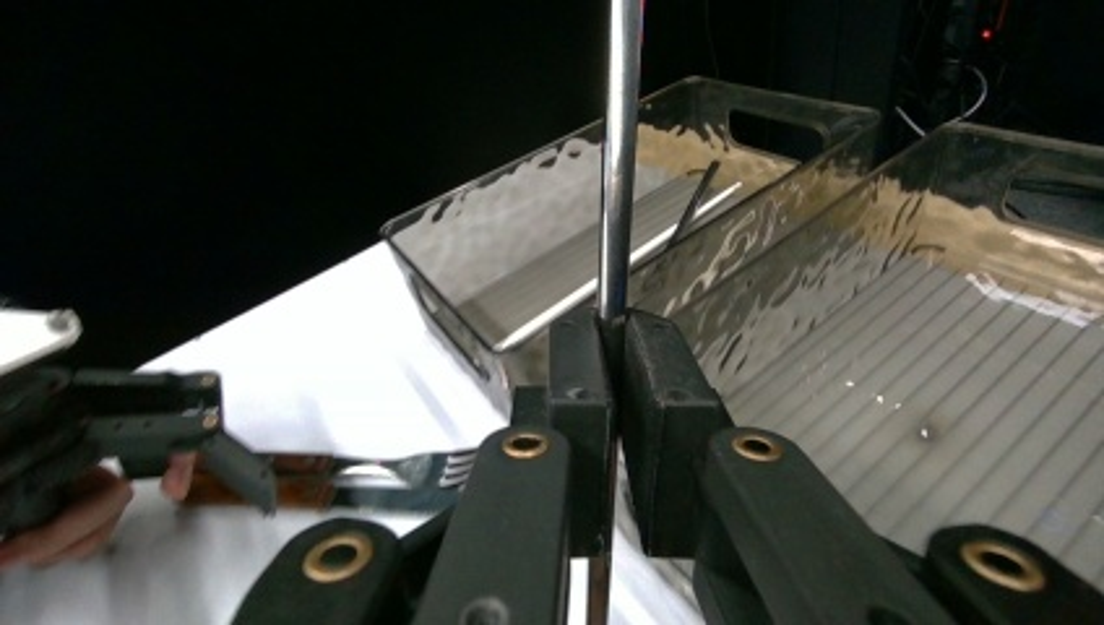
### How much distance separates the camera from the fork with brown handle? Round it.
roughly 29 centimeters

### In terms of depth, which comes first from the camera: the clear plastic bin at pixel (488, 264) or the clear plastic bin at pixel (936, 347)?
the clear plastic bin at pixel (936, 347)

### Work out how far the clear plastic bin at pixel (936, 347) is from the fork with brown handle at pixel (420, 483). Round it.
roughly 27 centimeters

